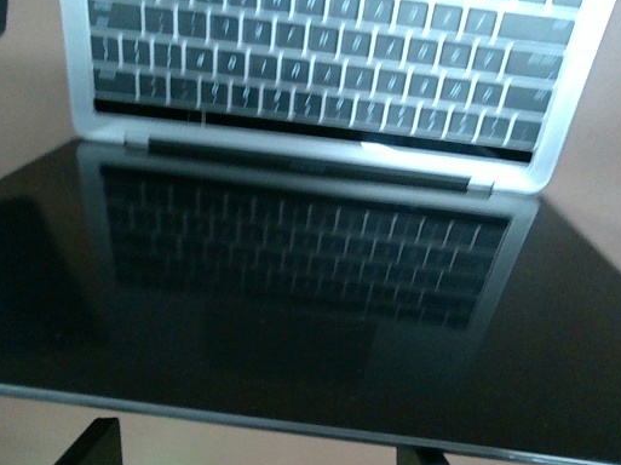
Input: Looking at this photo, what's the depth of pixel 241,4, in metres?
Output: About 0.264 m from the camera.
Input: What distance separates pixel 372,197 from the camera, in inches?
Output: Close to 10.5 in.
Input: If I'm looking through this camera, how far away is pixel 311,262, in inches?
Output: Pixel 311,262 sits about 7.9 in away.
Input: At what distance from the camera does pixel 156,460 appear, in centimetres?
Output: The camera is 42.0 cm from pixel 156,460.
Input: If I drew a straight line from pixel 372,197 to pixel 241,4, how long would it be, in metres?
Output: approx 0.131 m
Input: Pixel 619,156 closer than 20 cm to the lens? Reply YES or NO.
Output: NO
